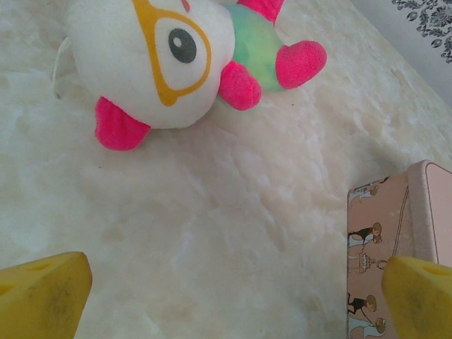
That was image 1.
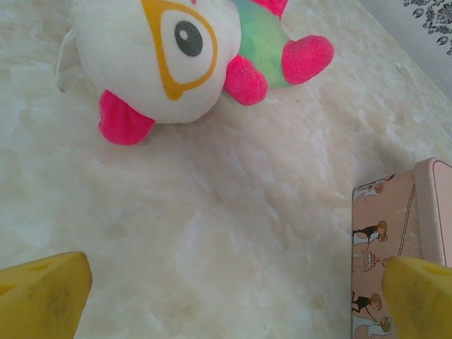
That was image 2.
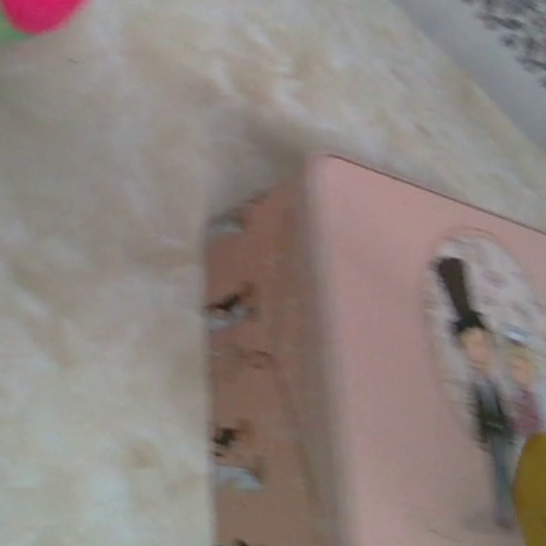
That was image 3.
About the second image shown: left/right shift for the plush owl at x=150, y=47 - 5.1 centimetres to the left
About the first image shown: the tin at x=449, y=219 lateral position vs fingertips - 17.0 centimetres to the right
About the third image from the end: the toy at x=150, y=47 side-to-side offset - 5.1 centimetres to the left
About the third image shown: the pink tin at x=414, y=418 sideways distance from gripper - 9.0 centimetres to the right
